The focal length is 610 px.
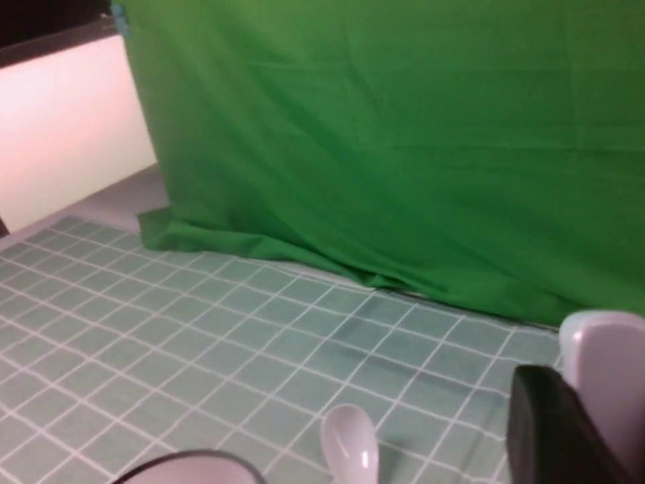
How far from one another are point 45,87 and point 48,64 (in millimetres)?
35

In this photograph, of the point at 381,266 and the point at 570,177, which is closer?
the point at 570,177

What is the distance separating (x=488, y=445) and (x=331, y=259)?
0.285m

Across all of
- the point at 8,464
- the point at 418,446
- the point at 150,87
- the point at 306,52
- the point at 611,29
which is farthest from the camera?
the point at 150,87

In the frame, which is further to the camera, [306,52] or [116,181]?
[116,181]

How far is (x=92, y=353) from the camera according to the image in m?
0.586

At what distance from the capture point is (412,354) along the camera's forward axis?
50.2 cm

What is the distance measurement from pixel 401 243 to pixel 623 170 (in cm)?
22.2

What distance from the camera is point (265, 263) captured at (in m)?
0.678

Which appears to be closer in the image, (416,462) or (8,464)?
(416,462)

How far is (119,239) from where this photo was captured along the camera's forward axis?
79.2 centimetres

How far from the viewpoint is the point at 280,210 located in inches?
25.79

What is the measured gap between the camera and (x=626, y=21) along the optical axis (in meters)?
0.363

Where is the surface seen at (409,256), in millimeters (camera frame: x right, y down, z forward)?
(84, 14, 582)

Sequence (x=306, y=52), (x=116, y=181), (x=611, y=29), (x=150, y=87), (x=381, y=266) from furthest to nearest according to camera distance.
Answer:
(x=116, y=181), (x=150, y=87), (x=381, y=266), (x=306, y=52), (x=611, y=29)

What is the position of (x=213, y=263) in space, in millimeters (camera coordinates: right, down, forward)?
(-122, 24, 698)

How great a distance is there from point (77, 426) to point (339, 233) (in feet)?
0.953

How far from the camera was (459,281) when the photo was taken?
0.552 m

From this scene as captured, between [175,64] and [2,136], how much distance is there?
0.446 metres

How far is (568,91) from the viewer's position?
0.406 meters

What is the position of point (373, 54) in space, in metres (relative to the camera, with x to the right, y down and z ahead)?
(0.041, -0.151, 0.490)

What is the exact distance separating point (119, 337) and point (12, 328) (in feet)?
0.427

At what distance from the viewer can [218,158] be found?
26.58 inches
